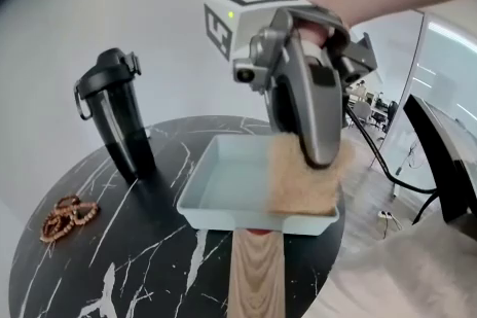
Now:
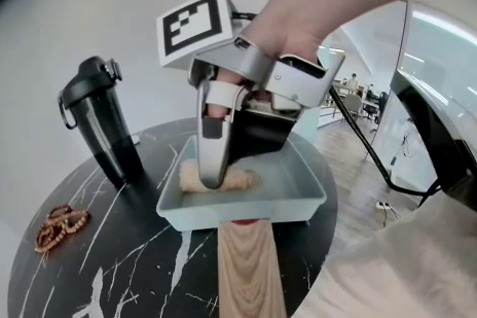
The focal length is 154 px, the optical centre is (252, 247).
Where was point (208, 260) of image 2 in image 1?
[222, 263]
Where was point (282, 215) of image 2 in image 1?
[294, 228]
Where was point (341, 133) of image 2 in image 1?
[349, 140]
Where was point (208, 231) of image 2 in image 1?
[223, 233]
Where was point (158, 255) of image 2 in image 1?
[173, 255]
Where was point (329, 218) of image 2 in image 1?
[337, 231]
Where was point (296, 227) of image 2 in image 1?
[307, 239]
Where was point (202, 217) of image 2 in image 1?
[218, 219]
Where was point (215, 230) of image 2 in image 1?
[230, 233]
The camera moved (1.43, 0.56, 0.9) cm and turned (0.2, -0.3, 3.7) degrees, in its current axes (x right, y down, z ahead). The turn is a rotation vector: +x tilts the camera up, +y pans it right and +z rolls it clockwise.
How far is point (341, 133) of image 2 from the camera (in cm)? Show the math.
Match in image 1: (349, 140)
Lens distortion: too large to triangulate
Depth by eye ≈ 241.1 cm
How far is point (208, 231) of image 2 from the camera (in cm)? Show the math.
Match in image 1: (223, 233)
Lens distortion: small
With the camera's turn undone = (223, 233) rotated by (-0.2, 0.3, -3.7) degrees = (223, 235)
Disparity in x = 223 - 208 = 15 px
Pixels from centre = 223 - 252 = -29 px
Depth = (focal length · move right - pixels from centre · move ahead) / disparity = (154 · 1.43 - (-29) · 0.9) / 15 = (220.22 - (-26.1)) / 15 = 246.32 / 15 = 16.4 cm
